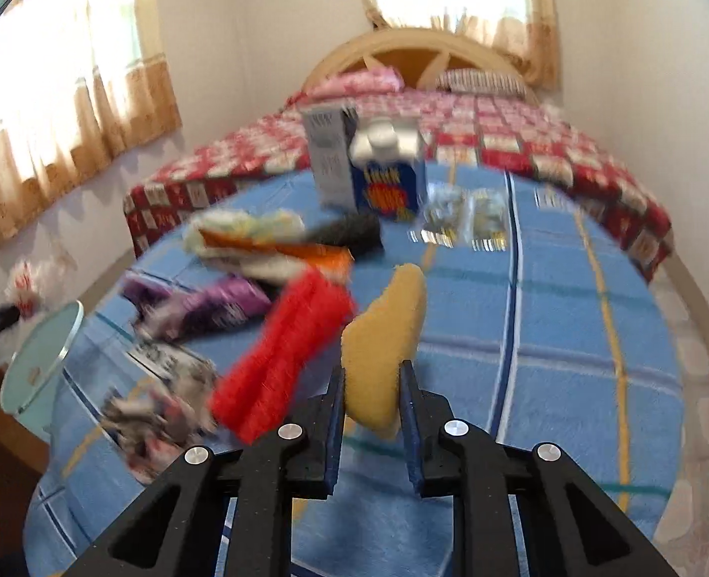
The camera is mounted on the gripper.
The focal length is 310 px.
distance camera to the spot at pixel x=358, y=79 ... 69.9 in
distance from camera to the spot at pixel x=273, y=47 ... 82.8 in
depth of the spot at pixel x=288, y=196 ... 16.4 in
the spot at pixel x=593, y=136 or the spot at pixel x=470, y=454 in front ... the spot at pixel x=470, y=454
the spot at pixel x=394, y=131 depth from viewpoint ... 11.4 in
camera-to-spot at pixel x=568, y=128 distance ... 33.3 in
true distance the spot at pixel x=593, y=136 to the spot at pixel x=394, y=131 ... 99.7 in
